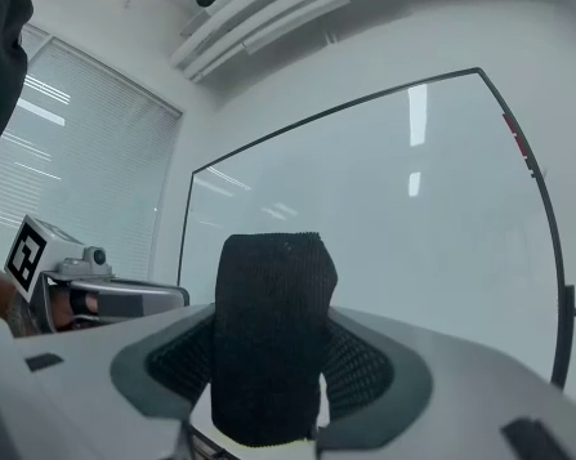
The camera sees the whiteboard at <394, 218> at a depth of 426 millimetres.
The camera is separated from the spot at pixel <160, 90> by 1062 millimetres.
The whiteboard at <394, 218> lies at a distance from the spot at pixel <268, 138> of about 518 millimetres.
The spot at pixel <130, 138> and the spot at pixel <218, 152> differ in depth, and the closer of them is the spot at pixel <130, 138>.
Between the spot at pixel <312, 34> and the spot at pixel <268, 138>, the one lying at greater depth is the spot at pixel <312, 34>.
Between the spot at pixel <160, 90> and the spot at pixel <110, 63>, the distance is 424 millimetres.
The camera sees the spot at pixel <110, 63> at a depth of 686 millimetres.
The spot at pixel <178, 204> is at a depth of 1197 millimetres.
